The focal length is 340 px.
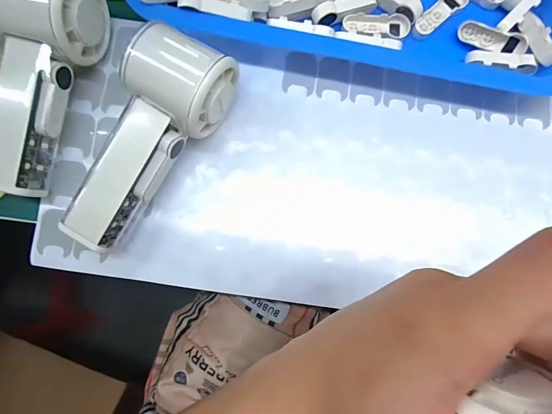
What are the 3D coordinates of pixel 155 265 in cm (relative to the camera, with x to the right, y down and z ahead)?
(-8.8, 4.3, 24.5)

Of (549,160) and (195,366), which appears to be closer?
(549,160)

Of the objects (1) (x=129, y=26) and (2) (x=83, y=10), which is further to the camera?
(1) (x=129, y=26)

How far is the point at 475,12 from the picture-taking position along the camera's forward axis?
0.869 feet

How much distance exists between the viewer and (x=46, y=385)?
0.832m

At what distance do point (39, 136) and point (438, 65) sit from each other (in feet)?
0.931

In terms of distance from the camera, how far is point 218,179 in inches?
9.86

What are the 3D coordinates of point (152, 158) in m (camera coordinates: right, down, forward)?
(-0.080, -0.031, 0.216)

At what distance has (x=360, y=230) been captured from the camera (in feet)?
0.820

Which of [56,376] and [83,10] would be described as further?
[56,376]

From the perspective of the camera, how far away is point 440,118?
0.258 m

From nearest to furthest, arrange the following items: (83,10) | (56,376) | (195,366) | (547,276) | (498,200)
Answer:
(547,276) → (83,10) → (498,200) → (195,366) → (56,376)

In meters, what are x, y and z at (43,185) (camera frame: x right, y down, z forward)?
(-0.164, -0.015, 0.237)

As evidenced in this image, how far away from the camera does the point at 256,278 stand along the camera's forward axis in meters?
0.248

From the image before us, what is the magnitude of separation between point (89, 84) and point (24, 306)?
2.301 ft

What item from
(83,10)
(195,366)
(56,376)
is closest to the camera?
(83,10)

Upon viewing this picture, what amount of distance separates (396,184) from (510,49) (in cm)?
13.6

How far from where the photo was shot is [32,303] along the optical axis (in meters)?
0.758

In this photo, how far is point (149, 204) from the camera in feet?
0.800

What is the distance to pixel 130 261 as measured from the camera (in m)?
0.242

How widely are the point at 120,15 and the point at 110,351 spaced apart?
108.3cm

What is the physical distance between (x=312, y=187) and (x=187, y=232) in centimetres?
9.9

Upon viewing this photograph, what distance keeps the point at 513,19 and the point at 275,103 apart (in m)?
0.189
